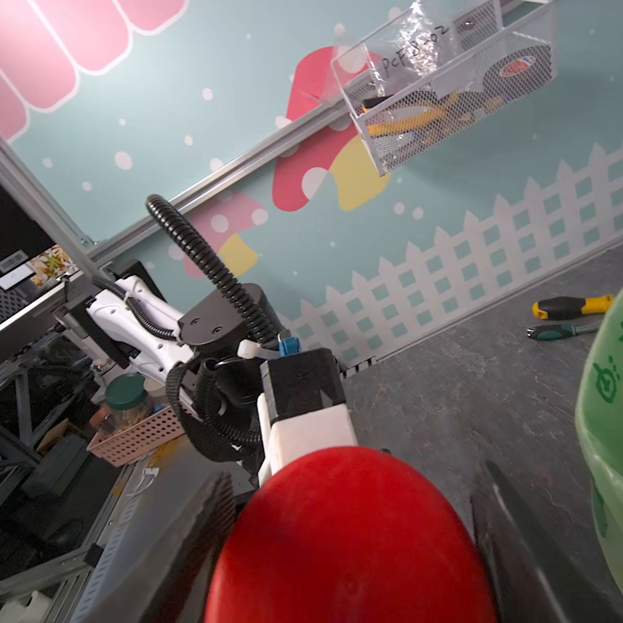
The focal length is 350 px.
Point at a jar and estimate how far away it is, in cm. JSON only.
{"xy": [127, 396], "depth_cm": 75.0}
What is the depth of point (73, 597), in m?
0.60
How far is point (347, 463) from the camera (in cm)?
8.1
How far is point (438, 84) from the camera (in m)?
0.43
